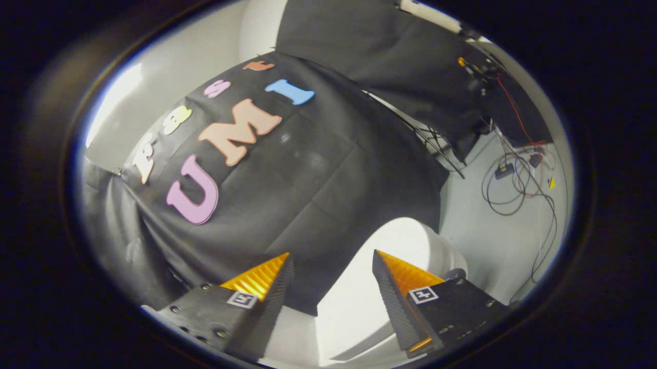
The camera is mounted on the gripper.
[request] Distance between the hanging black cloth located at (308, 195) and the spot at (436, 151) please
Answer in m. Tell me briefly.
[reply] approx 0.955 m
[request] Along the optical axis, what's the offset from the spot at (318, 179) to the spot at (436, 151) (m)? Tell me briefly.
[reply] Close to 0.286 m.
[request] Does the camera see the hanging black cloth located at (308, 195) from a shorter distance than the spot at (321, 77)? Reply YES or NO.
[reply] YES.
